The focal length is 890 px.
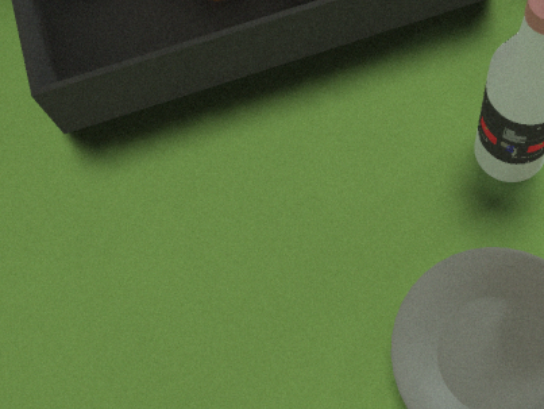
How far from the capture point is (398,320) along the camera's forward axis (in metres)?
0.676

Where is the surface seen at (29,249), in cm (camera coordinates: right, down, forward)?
(-20.0, 3.6, 76.0)

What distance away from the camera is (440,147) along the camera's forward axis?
2.429 ft

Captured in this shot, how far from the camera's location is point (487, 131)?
664mm

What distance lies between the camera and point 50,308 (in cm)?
74.0

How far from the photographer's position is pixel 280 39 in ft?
2.453

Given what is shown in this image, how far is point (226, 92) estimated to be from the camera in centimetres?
78.5

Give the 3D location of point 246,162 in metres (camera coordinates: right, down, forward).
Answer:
(-0.021, -0.036, 0.760)

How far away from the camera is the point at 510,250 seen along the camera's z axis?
2.237ft

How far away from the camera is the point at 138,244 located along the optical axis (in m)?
0.748

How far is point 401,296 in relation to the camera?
2.308 ft
